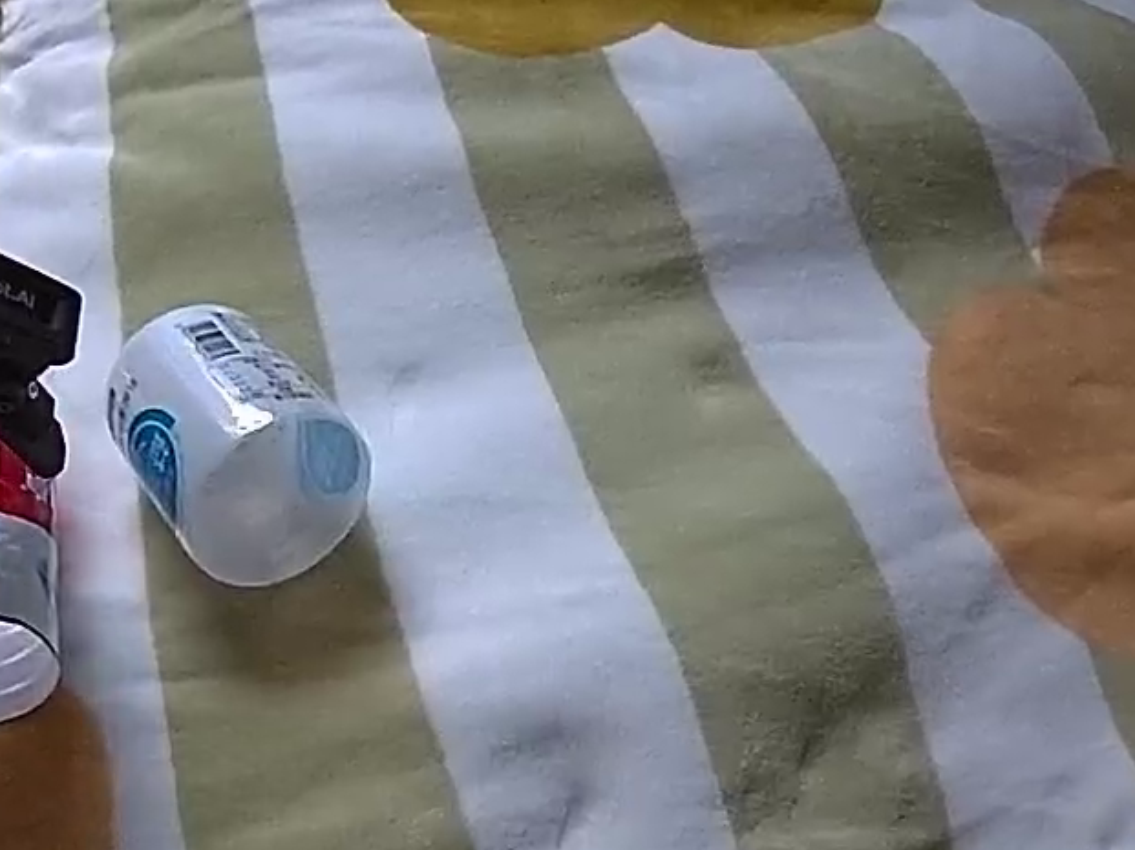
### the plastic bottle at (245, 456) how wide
0.056 m.

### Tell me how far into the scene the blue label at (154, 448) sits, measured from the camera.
0.305 m.

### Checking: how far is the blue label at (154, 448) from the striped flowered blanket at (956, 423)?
0.262 m.

